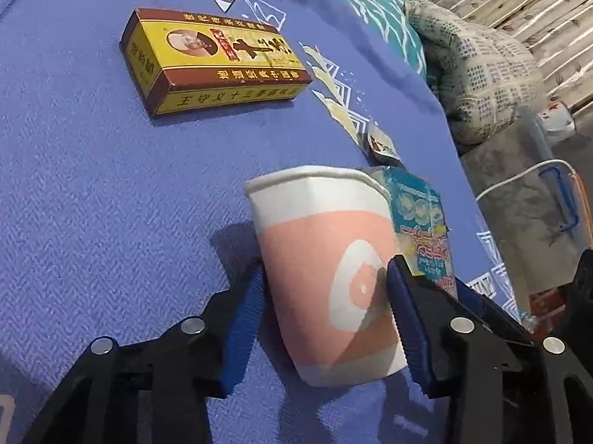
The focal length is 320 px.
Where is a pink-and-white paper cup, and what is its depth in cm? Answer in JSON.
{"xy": [332, 272], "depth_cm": 10.8}
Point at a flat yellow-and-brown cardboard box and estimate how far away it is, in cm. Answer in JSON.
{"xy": [212, 70], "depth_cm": 14.4}
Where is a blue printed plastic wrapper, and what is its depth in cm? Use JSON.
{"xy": [420, 220], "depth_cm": 19.1}
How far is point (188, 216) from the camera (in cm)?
12.5
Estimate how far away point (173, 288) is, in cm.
10.5
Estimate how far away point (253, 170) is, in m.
0.17
